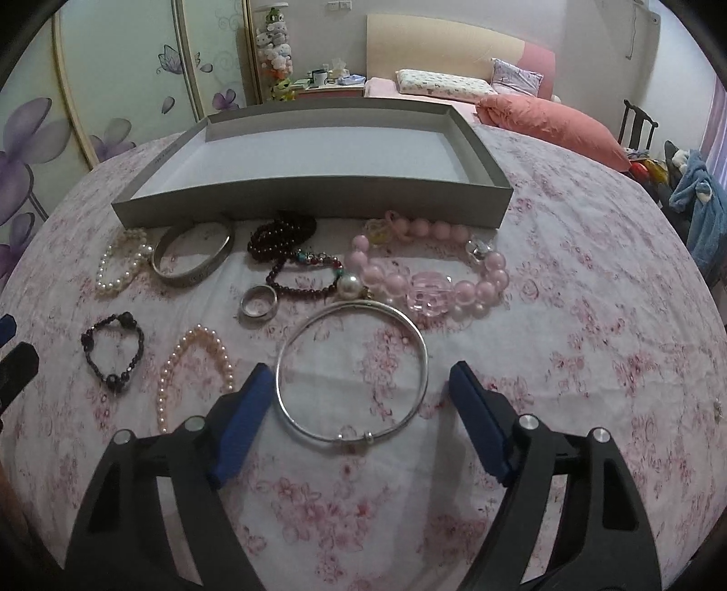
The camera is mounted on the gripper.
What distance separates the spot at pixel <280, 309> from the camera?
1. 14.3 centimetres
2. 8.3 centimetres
1.
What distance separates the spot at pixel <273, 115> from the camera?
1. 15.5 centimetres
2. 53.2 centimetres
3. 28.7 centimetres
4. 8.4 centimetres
3.
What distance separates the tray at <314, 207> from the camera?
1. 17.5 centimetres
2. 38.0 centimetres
1.
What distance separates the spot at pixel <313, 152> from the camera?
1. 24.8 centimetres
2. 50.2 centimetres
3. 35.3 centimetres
1.
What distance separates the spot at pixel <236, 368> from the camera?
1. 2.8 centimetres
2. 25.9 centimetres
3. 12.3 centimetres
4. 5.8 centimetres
3.
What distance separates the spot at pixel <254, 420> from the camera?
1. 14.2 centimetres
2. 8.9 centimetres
2.
